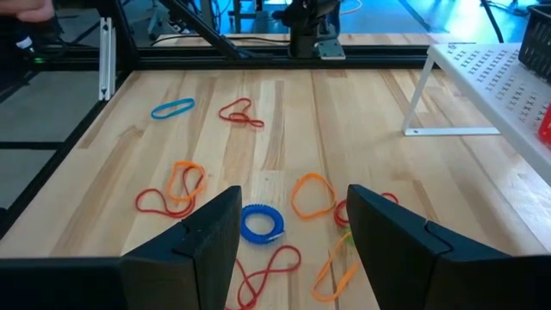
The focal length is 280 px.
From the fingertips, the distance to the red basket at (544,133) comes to 22.6 cm.
